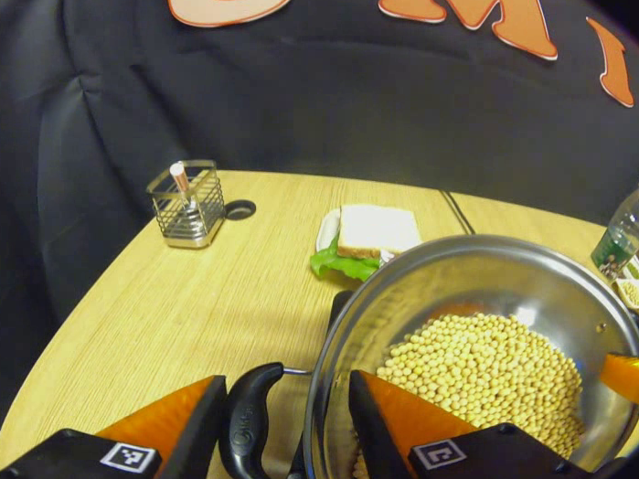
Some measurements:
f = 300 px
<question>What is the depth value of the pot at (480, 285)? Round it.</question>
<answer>The depth of the pot at (480, 285) is 23 cm.</answer>
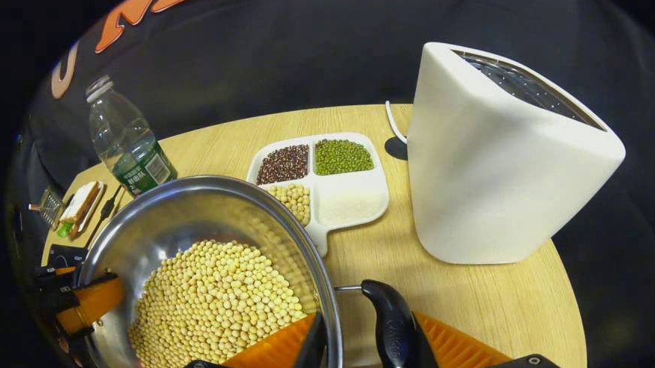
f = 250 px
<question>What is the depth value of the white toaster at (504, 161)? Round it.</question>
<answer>The depth of the white toaster at (504, 161) is 9 cm.</answer>
